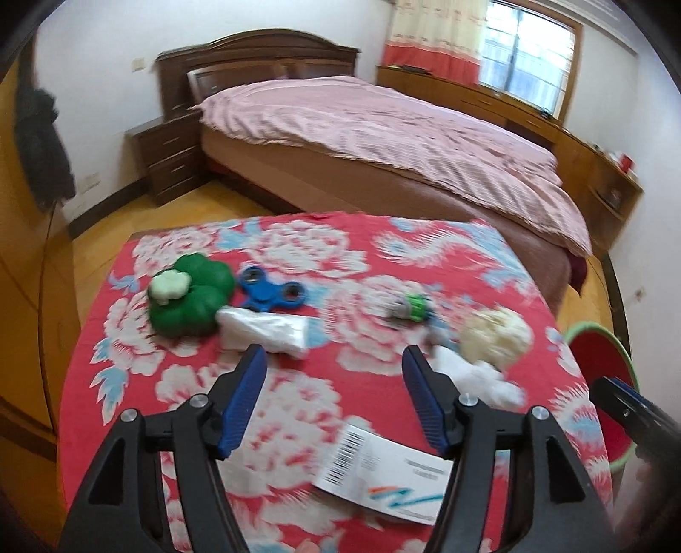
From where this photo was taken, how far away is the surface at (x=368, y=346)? 21.7 cm
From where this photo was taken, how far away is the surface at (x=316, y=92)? 142.2 cm
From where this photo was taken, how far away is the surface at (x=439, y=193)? 67.8 cm
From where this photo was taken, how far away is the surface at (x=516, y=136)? 140.4 cm
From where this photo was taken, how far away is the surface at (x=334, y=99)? 138.2 cm
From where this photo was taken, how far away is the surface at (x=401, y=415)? 17.6 cm
